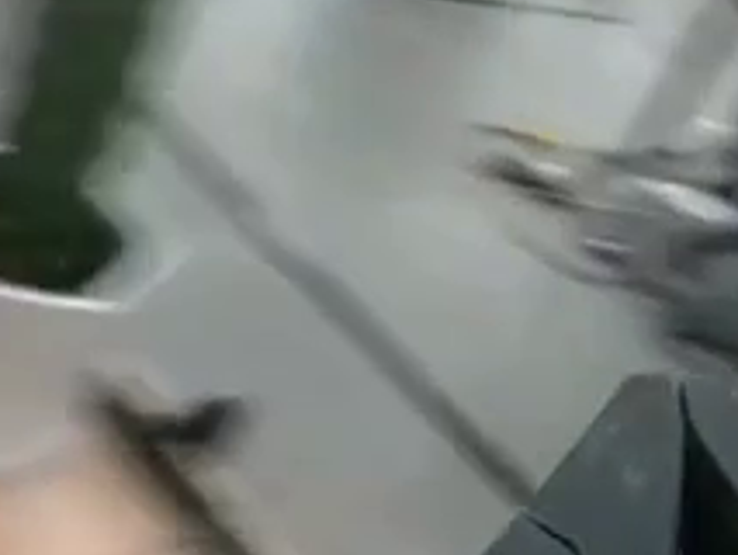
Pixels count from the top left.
Which is farther from the spot the photo was taken from, the point at [646, 182] or the point at [36, 511]?
point at [646, 182]
Which is farther from the spot the photo was taken from, the point at [424, 43] or the point at [420, 150]?
point at [424, 43]
Which is farther from the spot the photo was taken from, the point at [60, 331] or the point at [490, 400]?
point at [490, 400]
What's the depth to the point at [323, 334] in meters?
2.41
